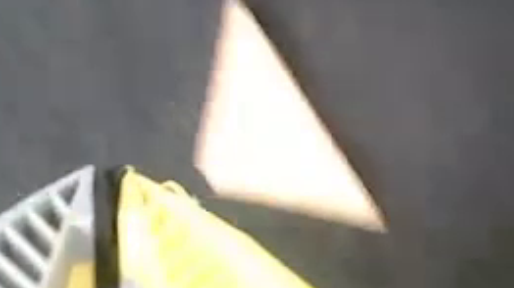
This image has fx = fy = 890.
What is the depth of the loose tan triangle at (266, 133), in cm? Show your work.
Real size ≈ 2.5 cm
Edges: (203, 175), (310, 106)
Size in the image = √((310 − 203)² + (175 − 106)²) = 127 px
Distance = focal length × real size ÷ size in the image = 890 × 2.5 ÷ 127 = 17.5 cm
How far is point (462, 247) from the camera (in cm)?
17.5
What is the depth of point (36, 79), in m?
0.169
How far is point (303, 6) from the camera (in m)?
0.163
